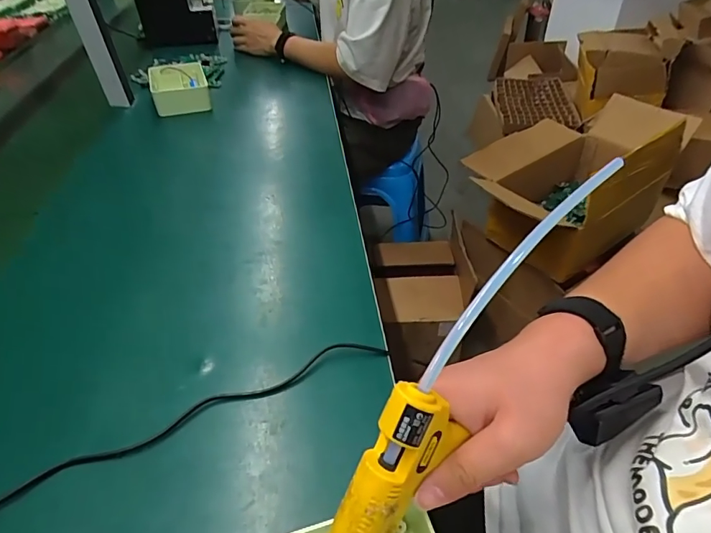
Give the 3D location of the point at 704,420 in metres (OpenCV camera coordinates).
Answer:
(0.238, 0.105, 0.302)

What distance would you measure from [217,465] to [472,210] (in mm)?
1899

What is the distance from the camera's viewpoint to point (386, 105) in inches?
43.31

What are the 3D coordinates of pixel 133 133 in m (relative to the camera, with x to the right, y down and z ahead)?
(-0.408, -0.245, 0.814)

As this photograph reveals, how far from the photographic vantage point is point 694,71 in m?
1.420

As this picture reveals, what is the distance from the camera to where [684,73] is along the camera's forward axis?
1.431 metres

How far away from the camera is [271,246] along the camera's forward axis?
564mm

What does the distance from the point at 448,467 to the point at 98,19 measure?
95.7 centimetres

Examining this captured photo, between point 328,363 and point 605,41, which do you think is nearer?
point 328,363

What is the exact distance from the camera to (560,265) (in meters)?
0.962

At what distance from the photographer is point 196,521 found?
0.326 meters

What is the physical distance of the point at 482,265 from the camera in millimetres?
1080

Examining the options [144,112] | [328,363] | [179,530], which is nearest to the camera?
[179,530]

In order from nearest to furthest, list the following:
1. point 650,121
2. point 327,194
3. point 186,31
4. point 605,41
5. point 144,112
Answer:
point 327,194, point 144,112, point 650,121, point 186,31, point 605,41

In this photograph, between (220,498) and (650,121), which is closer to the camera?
(220,498)

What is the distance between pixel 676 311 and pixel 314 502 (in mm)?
324

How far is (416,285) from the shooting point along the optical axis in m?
1.146

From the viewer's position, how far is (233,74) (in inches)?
41.65

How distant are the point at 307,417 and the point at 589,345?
0.237 meters

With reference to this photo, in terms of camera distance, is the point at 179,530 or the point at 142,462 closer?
the point at 179,530

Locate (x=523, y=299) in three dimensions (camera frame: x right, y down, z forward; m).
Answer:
(0.399, 0.078, 1.055)

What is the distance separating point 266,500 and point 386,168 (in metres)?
1.041

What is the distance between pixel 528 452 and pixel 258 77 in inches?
40.28
